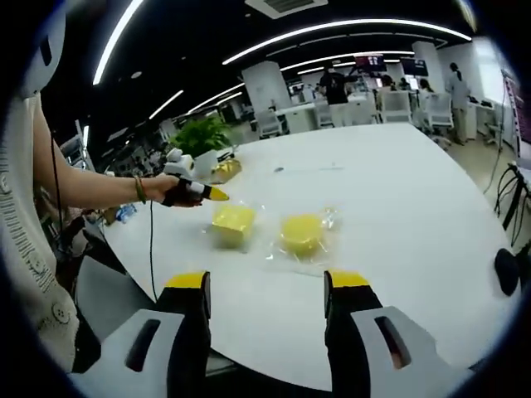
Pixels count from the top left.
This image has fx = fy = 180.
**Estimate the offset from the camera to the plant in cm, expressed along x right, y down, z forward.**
(-33.2, -30.9, 81.6)

